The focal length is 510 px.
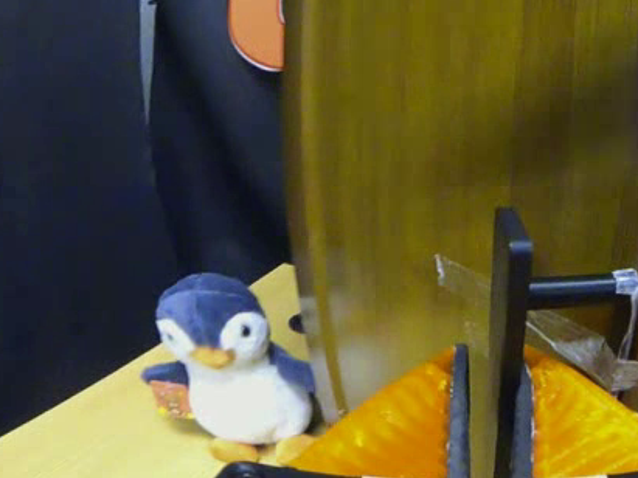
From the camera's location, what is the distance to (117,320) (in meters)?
0.90

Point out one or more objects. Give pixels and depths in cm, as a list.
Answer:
- small penguin plush (228, 365): 41.2 cm

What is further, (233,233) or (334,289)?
(233,233)

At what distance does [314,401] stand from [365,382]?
16.5 centimetres

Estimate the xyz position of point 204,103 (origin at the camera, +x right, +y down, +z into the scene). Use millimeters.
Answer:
(-221, -262, 867)

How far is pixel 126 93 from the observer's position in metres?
0.79

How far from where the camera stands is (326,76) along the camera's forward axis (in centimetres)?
25.1

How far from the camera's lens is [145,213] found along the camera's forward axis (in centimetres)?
89.2

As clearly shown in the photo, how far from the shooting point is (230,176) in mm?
933

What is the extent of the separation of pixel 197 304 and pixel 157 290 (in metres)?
0.61

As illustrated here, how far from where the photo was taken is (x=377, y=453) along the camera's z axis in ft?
0.30

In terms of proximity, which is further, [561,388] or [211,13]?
[211,13]

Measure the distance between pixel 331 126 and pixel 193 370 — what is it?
29.1 cm

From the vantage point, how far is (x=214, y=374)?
0.42m

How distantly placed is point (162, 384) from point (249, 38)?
619mm

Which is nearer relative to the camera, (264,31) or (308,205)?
(308,205)

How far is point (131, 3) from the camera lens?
727 millimetres

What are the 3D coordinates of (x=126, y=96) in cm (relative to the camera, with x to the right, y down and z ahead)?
(-35.1, -24.6, 79.4)
